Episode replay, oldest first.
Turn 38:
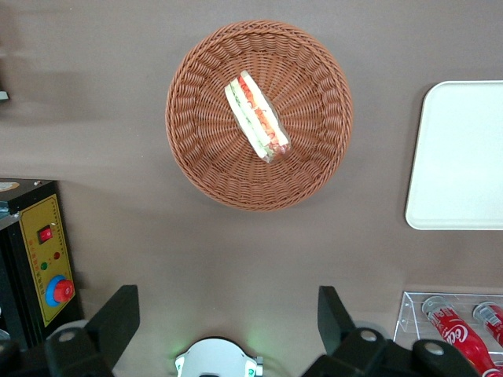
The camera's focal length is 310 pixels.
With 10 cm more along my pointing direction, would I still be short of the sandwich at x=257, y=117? Yes.
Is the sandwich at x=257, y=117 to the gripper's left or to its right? Right.
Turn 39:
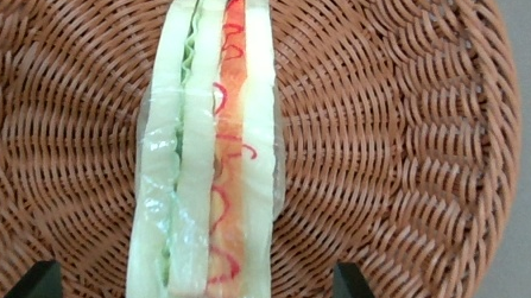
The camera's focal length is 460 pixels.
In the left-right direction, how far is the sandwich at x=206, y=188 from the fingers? Right by 0.2 cm.
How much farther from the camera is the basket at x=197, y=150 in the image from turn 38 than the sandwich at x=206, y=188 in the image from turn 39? 37.2 cm.
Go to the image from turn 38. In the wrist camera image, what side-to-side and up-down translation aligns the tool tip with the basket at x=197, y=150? Left by 8.3 cm; up by 6.3 cm.
